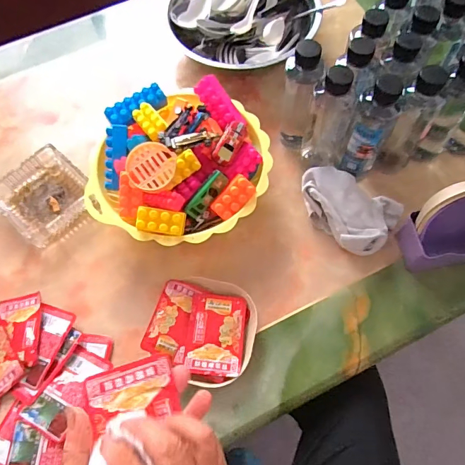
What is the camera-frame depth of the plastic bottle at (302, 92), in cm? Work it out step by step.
Edges: (306, 39), (298, 148)
Real span across the line of sight ≈ 15.1 cm
Span in pixels = √((306 - 298)² + (148 - 39)²) = 109 px
Focal length ≈ 410 px
Depth = focal length · real span / span in pixels = 410 · 15.1 / 109 = 56.8 cm
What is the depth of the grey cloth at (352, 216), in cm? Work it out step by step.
Edges: (302, 175), (394, 229)
Real span across the line of sight ≈ 15.0 cm
Span in pixels = √((394 - 302)² + (229 - 175)²) = 107 px
Depth = focal length · real span / span in pixels = 410 · 15.0 / 107 = 57.5 cm
